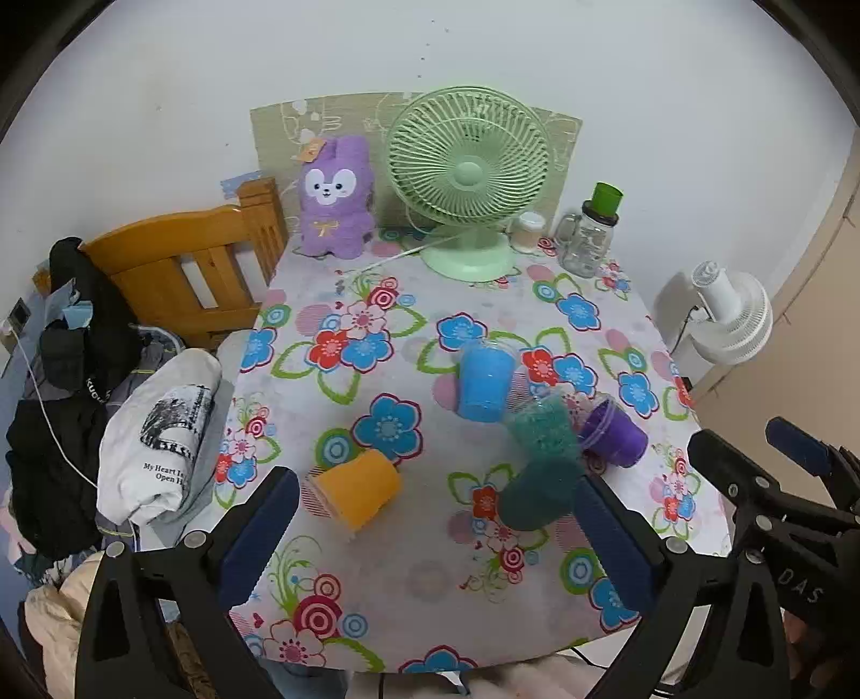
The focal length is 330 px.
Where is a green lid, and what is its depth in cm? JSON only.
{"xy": [607, 197], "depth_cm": 44.7}
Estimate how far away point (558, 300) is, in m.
0.537
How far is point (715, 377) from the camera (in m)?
1.082
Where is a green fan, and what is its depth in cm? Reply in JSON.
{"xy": [467, 151], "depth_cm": 32.2}
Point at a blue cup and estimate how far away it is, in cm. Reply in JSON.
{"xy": [488, 365], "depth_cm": 37.2}
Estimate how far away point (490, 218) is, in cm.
43.0
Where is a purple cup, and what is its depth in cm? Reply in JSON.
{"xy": [607, 433], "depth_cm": 33.1}
